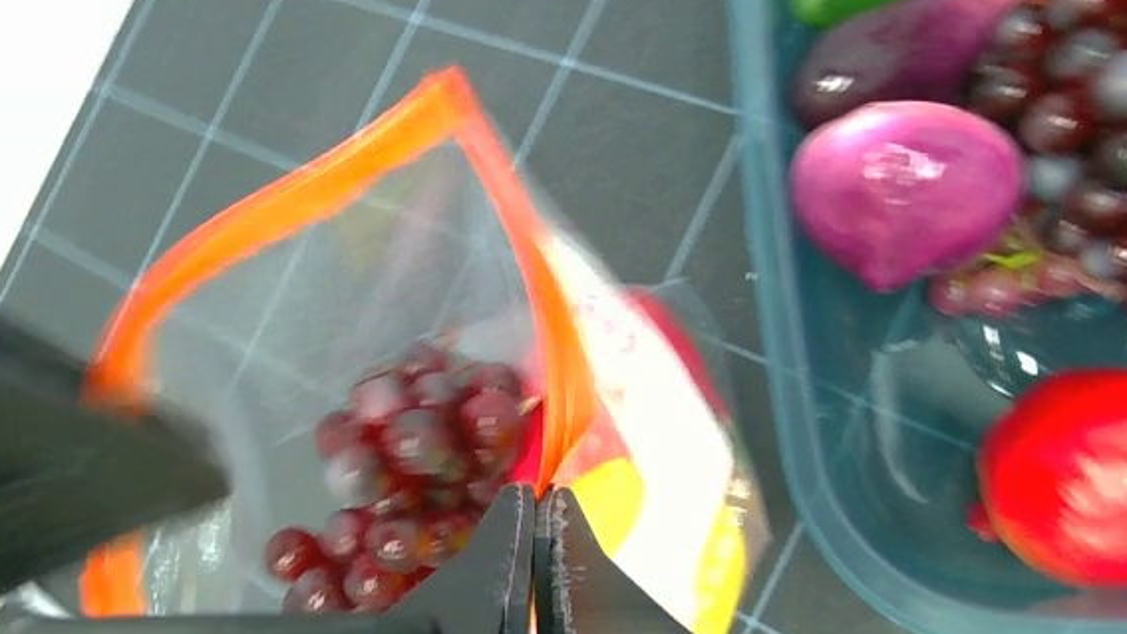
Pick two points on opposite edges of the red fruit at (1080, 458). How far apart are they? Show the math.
Real size ≈ 7.3 cm
Opposite edges: (1080, 372), (1080, 585)
Apparent size = 585 - 372 = 213 px
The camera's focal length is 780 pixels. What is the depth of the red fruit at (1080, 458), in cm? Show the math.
Depth = focal length × real size / apparent size = 780 × 7.3 / 213 = 26.7 cm
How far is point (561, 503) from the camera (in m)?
0.13
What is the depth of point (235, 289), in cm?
47.9
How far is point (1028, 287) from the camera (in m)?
0.30
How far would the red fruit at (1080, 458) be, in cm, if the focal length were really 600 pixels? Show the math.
Depth = focal length × real size / apparent size = 600 × 7.3 / 213 = 20.6 cm
